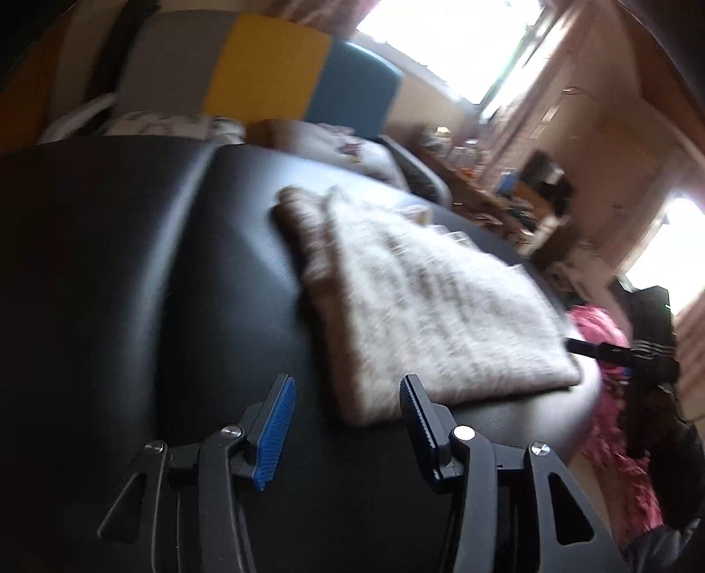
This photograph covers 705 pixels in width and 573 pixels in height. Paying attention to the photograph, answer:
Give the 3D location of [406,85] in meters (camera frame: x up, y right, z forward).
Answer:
(1.161, 0.308, 1.045)

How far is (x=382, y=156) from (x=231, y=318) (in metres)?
0.967

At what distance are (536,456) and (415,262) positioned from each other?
21.4 cm

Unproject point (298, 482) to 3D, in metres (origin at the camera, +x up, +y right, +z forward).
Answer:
(-0.098, -0.028, 0.125)

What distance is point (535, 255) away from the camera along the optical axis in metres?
2.272

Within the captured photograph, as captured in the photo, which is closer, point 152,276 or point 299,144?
point 152,276

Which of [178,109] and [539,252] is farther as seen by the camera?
[539,252]

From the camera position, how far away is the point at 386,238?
0.263 m

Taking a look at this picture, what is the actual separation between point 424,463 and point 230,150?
0.455 m

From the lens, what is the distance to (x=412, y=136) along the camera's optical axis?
1.299 m

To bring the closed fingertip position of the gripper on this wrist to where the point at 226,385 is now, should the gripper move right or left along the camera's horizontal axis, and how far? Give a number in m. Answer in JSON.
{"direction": "left", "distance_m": 0.073}

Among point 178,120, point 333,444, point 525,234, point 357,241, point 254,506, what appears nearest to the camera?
point 254,506

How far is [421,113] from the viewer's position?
1.198 metres

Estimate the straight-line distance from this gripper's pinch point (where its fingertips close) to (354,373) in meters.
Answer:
0.033

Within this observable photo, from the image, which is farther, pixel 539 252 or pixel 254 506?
pixel 539 252

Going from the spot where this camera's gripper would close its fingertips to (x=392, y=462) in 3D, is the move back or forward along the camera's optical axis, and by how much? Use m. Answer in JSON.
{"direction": "forward", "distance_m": 0.027}

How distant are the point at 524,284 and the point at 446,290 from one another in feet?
0.831

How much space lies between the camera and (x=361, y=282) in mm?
206

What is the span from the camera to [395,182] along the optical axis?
3.064 feet

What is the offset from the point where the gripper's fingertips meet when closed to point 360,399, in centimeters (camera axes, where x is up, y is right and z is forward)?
(-2.1, 0.7, 2.5)

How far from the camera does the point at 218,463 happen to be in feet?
0.205

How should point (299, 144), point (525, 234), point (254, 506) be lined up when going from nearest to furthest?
point (254, 506) → point (299, 144) → point (525, 234)

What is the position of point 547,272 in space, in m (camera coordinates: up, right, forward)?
(0.342, 2.023, 2.184)

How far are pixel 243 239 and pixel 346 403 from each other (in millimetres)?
171

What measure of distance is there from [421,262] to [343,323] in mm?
121

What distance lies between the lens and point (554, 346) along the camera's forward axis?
31.7cm

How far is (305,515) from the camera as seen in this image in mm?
113
